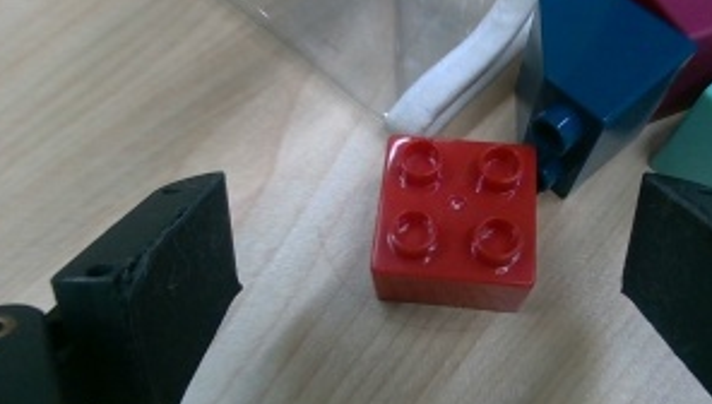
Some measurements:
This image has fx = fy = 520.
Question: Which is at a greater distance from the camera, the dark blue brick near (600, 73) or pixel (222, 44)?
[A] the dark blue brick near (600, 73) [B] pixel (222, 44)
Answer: [B]

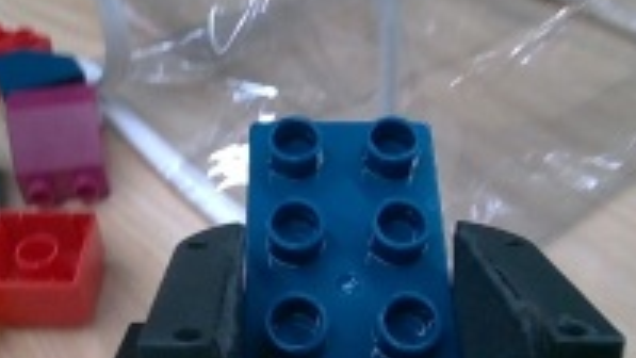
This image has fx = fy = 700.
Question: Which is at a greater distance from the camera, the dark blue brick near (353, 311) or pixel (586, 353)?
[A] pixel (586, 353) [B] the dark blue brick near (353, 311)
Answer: [B]

